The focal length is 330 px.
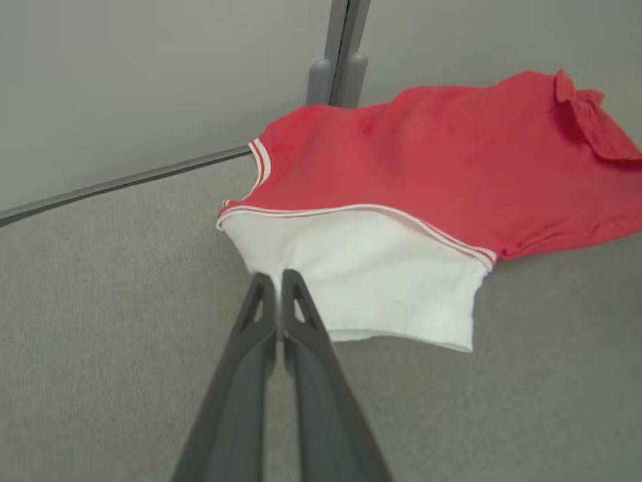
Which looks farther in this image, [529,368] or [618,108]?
[618,108]

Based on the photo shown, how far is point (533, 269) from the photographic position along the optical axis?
31.4 centimetres

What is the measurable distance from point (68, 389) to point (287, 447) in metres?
0.167

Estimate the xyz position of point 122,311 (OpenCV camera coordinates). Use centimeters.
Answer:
(-16.3, 5.8, 25.0)

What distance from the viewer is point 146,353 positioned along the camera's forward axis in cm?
23.5

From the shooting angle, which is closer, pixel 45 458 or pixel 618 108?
pixel 45 458

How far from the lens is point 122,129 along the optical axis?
0.527 m

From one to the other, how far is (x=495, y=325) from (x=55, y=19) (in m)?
0.586

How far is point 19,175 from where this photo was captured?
19.76 inches

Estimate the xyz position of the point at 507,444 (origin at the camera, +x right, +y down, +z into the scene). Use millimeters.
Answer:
(134, 146, 238)

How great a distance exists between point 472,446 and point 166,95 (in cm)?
59.6

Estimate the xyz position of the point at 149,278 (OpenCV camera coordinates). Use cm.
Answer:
(-14.8, 3.2, 26.8)

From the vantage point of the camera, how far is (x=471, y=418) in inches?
9.56

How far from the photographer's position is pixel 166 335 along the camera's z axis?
9.61 inches

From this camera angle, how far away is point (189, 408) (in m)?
0.220

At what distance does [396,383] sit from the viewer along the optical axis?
24.7 centimetres

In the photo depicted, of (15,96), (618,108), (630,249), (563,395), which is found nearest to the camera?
(563,395)

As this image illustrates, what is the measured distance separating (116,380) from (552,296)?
14.42 inches

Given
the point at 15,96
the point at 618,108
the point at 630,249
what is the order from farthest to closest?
the point at 618,108, the point at 15,96, the point at 630,249

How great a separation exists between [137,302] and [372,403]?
0.202m

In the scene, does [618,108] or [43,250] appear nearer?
[43,250]

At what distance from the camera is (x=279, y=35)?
50.7 cm

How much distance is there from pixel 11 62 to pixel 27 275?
31.8 centimetres
